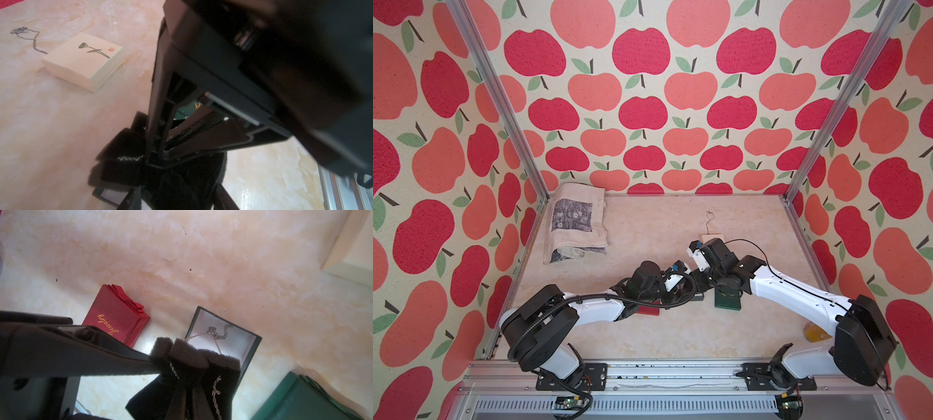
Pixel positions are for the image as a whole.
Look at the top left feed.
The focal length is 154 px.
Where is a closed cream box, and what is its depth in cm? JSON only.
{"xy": [83, 60], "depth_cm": 24.6}
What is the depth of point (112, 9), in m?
0.429
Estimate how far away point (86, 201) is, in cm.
16.9
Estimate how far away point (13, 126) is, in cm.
20.7
